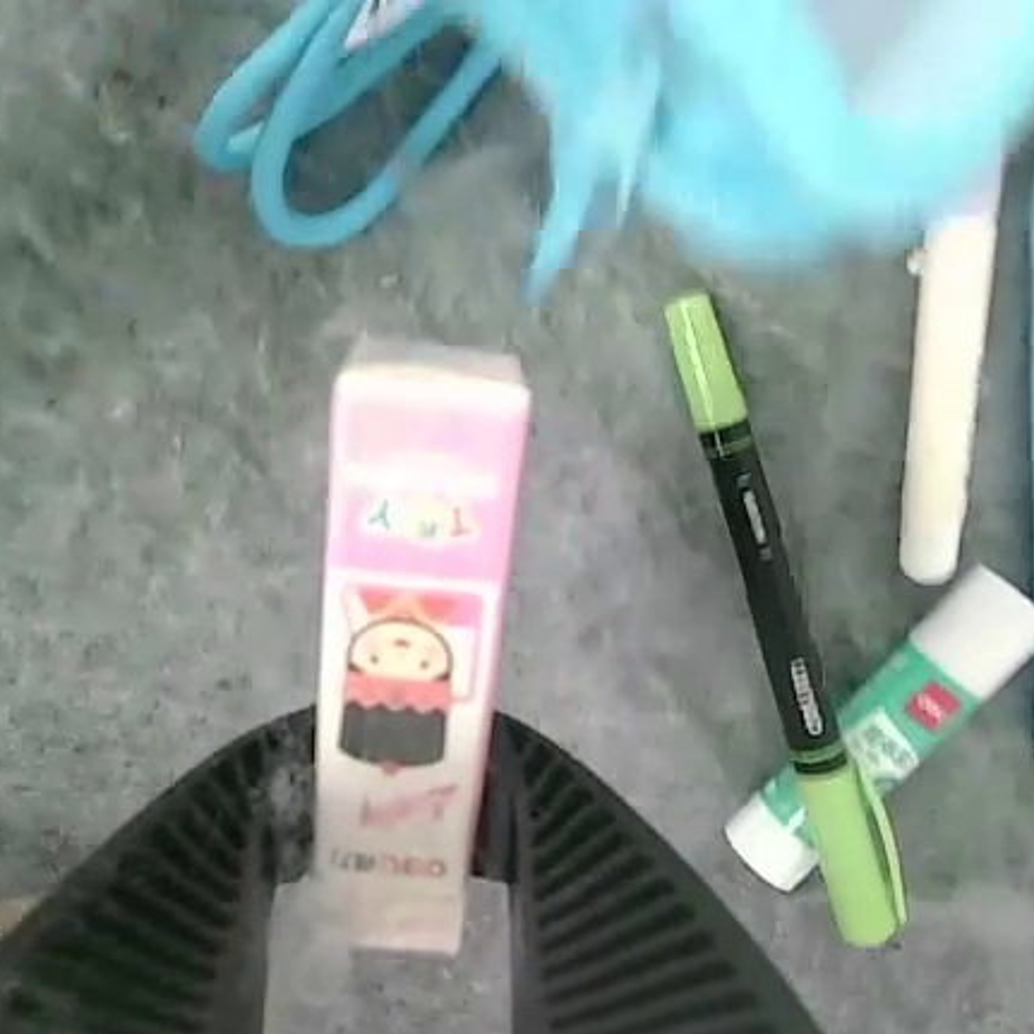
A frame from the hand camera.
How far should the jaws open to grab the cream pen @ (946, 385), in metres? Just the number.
0.013
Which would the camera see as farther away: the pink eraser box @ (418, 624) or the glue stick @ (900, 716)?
glue stick
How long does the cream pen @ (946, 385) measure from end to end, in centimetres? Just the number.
7.4
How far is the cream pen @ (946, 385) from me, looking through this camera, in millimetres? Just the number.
212
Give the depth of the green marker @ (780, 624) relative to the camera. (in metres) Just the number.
0.219
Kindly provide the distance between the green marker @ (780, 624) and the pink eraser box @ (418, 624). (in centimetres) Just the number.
13.0
